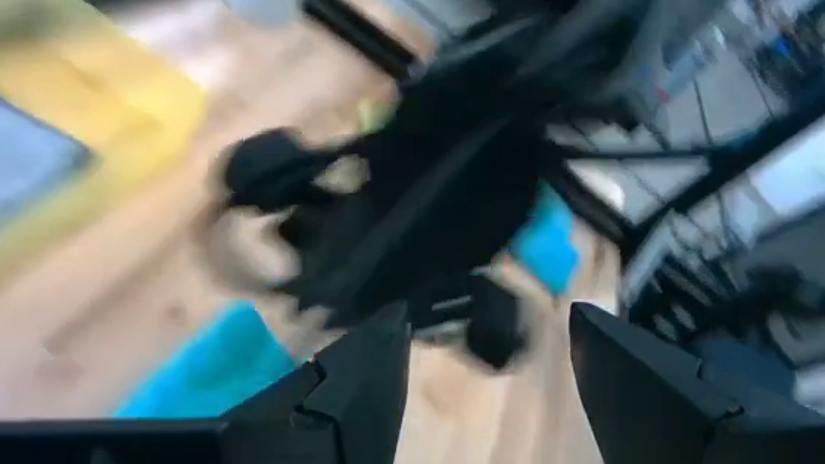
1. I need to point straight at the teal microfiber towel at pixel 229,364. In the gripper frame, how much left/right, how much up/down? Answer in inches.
left 6.9 in, then down 6.2 in
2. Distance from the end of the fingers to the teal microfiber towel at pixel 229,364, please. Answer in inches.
around 12.4 in
